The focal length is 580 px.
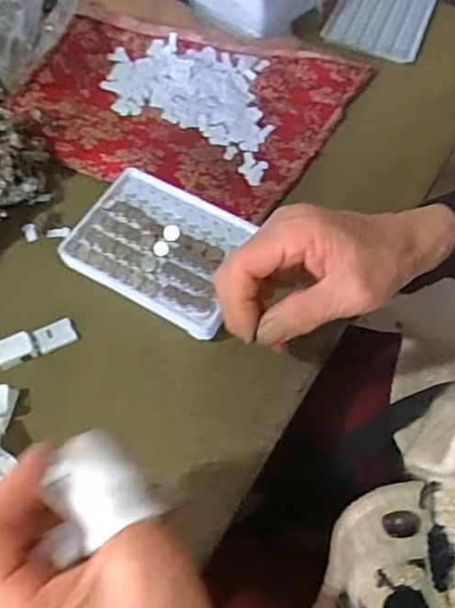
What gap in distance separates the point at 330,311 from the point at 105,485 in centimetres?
14.8

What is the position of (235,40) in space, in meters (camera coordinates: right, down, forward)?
(0.008, -0.254, 0.566)

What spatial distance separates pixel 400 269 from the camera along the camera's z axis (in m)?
0.320

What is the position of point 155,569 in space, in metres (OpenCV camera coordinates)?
(-0.026, 0.096, 0.210)

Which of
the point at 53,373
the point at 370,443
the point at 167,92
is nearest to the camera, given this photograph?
the point at 53,373

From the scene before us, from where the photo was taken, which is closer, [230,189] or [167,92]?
[230,189]

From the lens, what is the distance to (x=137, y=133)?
0.515 metres

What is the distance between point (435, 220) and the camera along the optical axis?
0.341 m

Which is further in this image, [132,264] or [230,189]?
[230,189]

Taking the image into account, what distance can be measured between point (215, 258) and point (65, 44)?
0.274 m

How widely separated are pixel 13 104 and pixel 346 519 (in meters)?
0.443

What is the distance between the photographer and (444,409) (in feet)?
1.103

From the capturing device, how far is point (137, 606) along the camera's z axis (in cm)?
20.5

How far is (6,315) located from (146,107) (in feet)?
0.758

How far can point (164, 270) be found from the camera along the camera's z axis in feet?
1.379

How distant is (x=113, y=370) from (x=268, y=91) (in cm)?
30.1

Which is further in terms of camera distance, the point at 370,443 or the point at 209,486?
the point at 370,443

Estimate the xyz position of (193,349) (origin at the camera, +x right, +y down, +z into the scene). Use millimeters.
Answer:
(-25, 33, 417)

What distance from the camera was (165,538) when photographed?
8.49 inches

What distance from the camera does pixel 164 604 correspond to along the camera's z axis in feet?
0.685

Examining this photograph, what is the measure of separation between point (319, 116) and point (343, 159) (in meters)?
0.047

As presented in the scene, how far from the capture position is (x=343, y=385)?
0.495 meters

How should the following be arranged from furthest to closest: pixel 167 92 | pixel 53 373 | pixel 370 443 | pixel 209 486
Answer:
pixel 167 92 → pixel 370 443 → pixel 53 373 → pixel 209 486
